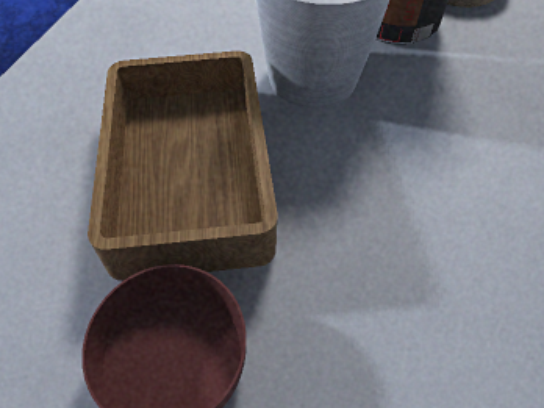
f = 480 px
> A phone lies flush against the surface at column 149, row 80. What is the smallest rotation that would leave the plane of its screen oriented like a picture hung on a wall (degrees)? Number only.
0
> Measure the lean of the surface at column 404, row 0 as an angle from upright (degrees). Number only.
0
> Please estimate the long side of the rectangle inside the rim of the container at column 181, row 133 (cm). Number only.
11.7
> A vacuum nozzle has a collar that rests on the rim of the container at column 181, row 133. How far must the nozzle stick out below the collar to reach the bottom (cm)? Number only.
2.8
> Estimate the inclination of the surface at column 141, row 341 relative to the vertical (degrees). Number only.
90
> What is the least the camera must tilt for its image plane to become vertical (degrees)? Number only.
57
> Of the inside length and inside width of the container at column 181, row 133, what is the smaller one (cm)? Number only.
7.6
